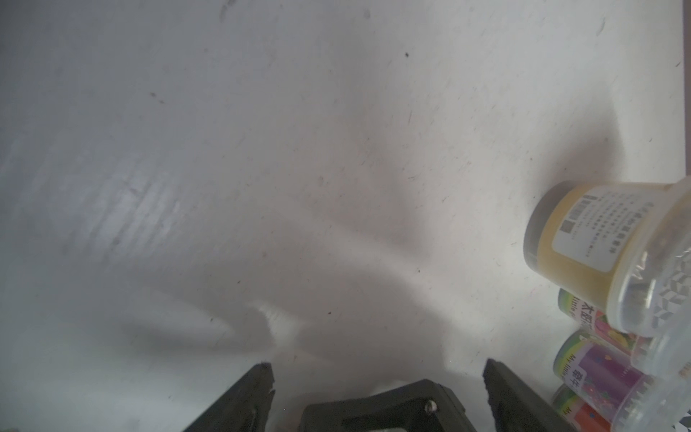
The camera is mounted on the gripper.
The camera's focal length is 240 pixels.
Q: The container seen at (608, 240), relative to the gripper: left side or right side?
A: right
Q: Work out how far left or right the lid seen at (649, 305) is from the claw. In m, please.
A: right 0.135 meters
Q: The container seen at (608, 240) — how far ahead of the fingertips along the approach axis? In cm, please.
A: roughly 4.5 centimeters
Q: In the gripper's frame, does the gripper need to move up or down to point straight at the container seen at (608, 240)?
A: up
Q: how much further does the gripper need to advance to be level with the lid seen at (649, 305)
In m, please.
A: roughly 0.026 meters
